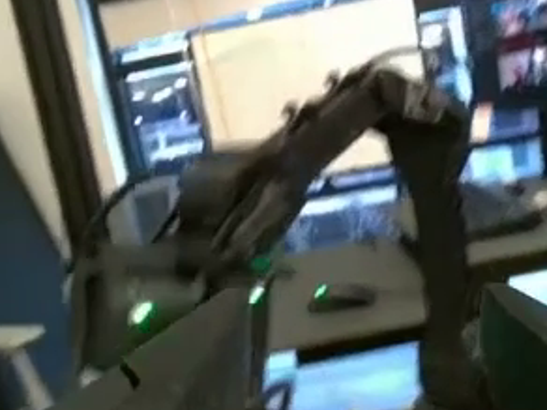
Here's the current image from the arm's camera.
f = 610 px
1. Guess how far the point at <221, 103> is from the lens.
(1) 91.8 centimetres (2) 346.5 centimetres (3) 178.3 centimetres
2
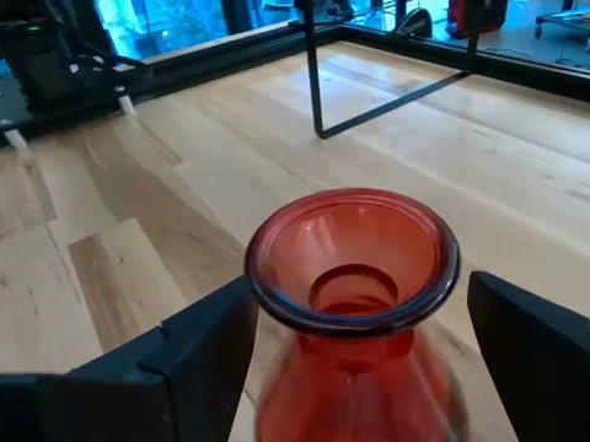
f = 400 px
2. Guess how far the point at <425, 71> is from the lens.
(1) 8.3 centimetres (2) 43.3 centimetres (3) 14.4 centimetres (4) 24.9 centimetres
2
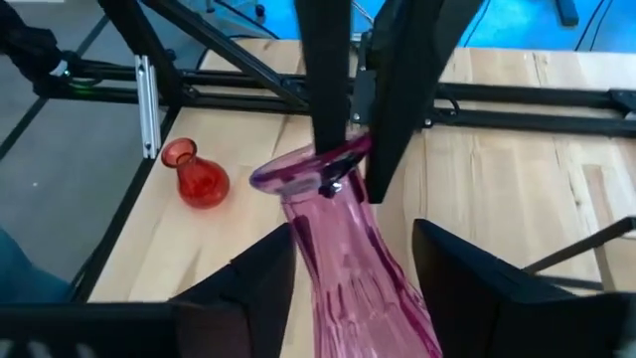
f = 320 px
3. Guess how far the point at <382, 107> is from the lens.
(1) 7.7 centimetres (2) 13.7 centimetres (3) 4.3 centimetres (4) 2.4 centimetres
1
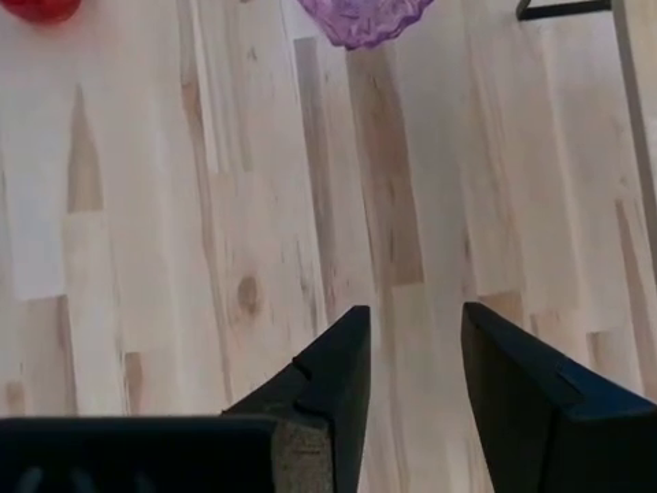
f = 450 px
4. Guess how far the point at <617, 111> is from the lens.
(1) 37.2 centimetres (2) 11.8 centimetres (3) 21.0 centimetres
1
